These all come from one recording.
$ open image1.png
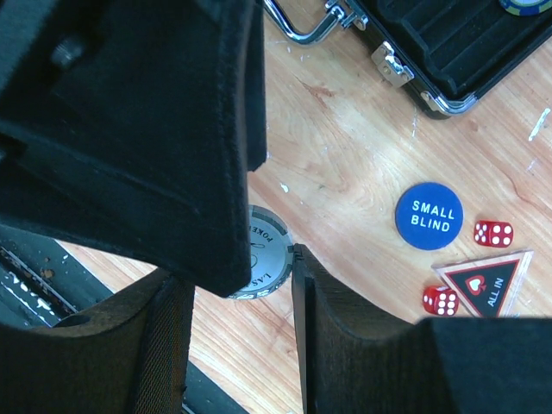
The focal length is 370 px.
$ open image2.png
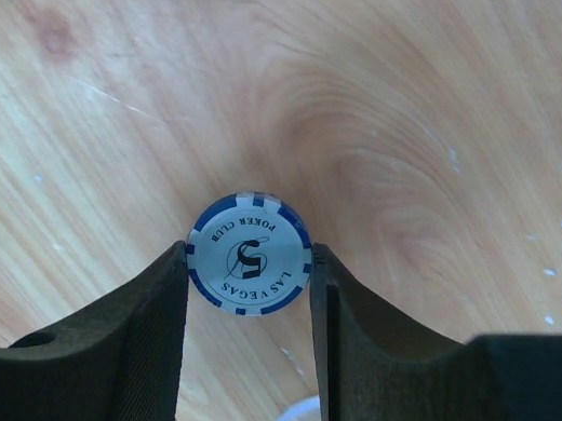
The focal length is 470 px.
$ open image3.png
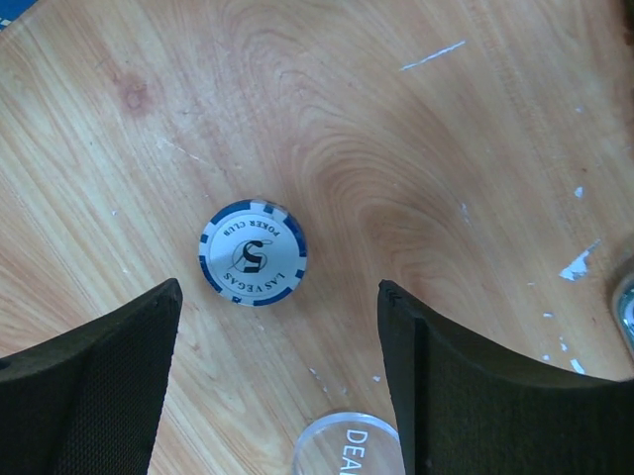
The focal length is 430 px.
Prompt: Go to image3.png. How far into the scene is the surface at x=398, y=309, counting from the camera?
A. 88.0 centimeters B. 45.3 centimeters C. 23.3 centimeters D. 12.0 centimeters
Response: D

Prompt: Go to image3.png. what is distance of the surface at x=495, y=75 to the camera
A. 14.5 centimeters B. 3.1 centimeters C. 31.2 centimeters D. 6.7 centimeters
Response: A

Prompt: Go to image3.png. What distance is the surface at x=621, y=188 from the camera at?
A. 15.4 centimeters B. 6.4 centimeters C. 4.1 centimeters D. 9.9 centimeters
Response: A

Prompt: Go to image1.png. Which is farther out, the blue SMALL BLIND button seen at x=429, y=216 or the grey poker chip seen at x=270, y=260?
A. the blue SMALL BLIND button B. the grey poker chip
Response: A

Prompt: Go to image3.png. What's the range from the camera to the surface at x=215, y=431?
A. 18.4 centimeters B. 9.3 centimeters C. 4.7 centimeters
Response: A

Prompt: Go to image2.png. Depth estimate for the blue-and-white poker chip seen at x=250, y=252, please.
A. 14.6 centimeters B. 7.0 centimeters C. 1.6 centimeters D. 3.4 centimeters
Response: A

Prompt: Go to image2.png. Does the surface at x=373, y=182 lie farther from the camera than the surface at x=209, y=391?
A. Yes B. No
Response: B

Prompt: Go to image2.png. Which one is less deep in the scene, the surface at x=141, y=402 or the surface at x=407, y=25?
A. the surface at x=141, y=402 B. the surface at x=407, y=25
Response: A

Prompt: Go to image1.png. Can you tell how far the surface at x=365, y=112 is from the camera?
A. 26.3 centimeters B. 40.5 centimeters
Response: A

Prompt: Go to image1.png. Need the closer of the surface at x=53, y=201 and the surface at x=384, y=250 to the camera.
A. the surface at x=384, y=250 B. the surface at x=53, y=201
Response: B

